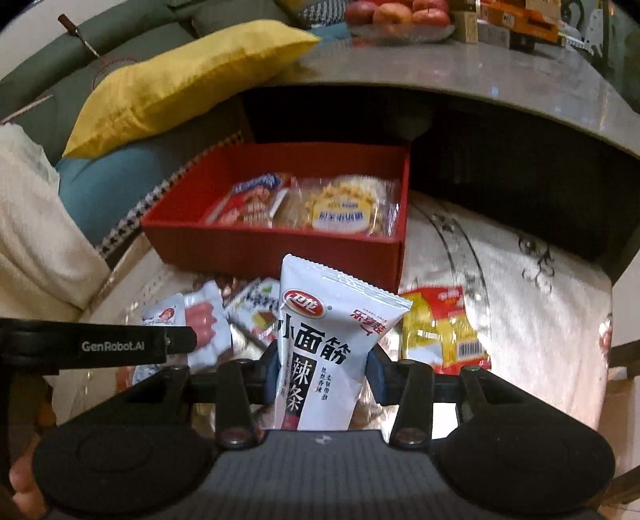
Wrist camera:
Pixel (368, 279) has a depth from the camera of 10.4 inches.
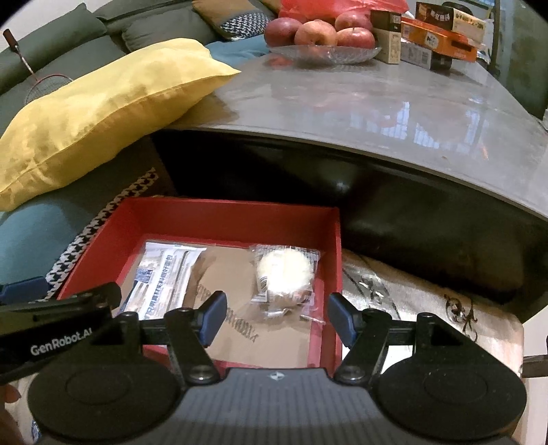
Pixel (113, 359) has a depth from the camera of 2.1 inches.
